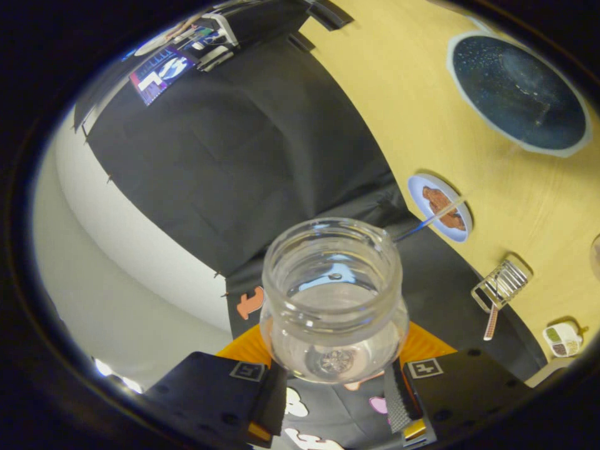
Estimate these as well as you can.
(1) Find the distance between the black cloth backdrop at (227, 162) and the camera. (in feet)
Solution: Close to 4.1 feet.
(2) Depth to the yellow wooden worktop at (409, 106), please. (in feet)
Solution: It's 0.9 feet away.
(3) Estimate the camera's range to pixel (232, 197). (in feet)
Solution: It's about 4.5 feet away.
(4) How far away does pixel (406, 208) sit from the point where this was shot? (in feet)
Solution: It's 2.8 feet away.
